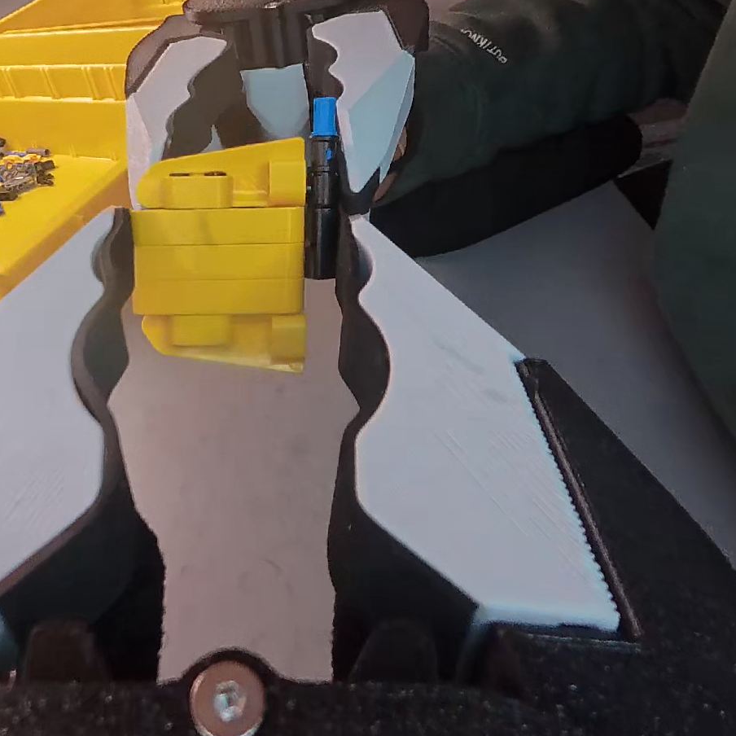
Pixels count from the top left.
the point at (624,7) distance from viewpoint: 34.8 cm.
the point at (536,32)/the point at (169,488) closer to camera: The point at (169,488).
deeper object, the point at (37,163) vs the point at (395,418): The point at (37,163).
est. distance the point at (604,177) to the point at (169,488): 28.5 cm.
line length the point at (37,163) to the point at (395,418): 51.2 cm.
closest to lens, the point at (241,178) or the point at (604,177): The point at (241,178).
